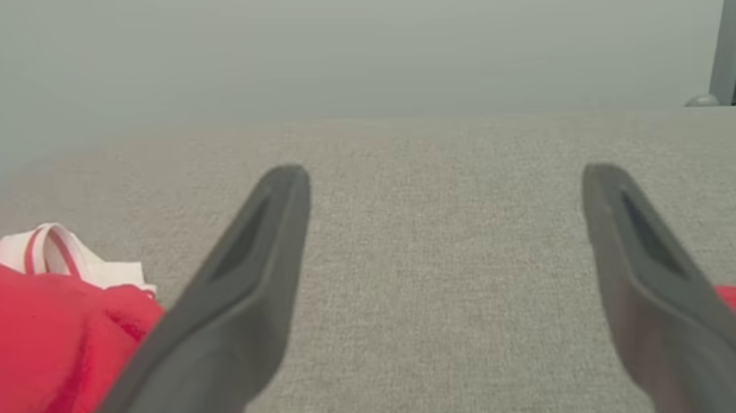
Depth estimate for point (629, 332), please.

3.3 inches

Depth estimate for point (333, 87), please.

30.3 inches

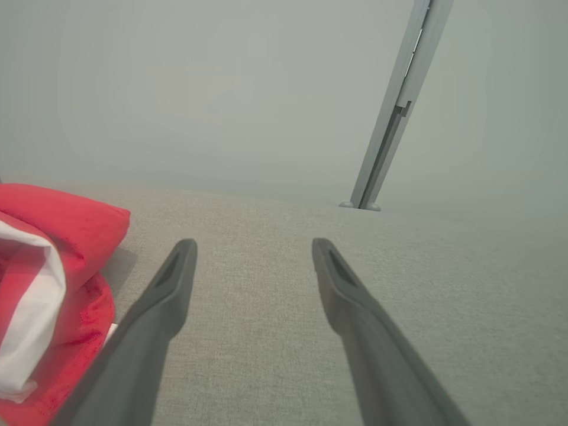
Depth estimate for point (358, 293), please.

3.1 inches

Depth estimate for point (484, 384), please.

9.1 inches

